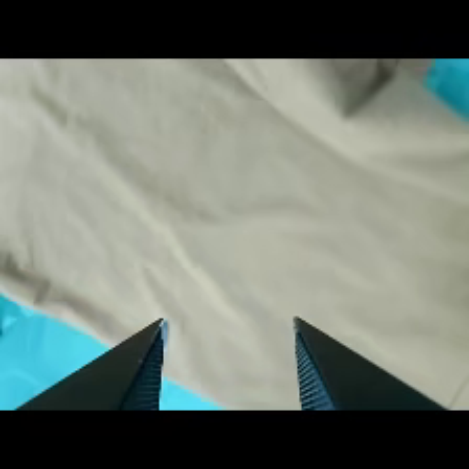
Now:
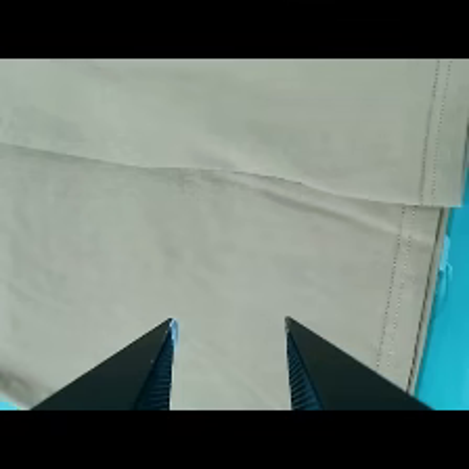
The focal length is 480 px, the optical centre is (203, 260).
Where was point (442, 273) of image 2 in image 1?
out of view
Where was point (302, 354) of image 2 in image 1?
on the gripper
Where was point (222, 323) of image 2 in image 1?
[258, 380]
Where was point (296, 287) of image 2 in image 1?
hidden
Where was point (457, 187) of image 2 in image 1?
out of view
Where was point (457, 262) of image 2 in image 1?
out of view
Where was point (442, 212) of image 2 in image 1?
out of view
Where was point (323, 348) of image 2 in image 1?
on the gripper
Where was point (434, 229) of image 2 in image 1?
out of view
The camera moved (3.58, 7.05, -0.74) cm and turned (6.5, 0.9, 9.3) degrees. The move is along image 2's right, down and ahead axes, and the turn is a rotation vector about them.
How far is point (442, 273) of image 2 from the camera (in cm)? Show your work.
Same point in image 1: out of view, so can't triangulate
Depth ≈ 28.1 cm
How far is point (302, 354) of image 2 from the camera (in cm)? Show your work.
Same point in image 1: it moves with the camera, so can't triangulate
Depth ≈ 14.5 cm
